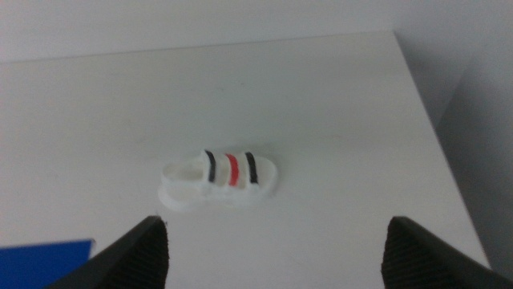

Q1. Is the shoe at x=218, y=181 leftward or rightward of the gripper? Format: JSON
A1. {"answer": "left"}

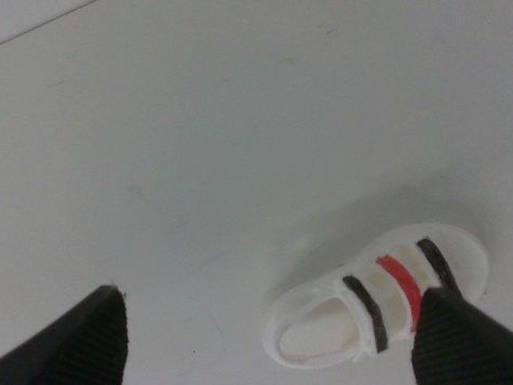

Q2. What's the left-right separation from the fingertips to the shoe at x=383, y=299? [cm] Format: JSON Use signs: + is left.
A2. {"left_cm": -6.5}

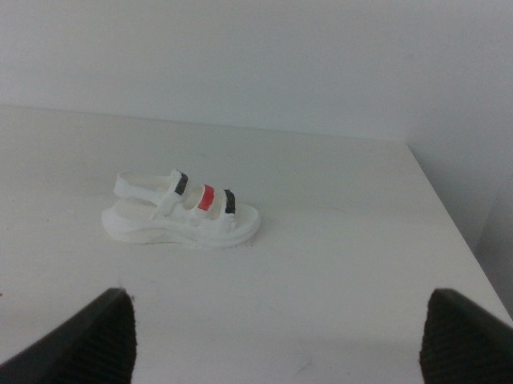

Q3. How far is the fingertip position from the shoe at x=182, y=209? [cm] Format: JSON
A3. {"answer_cm": 30.2}

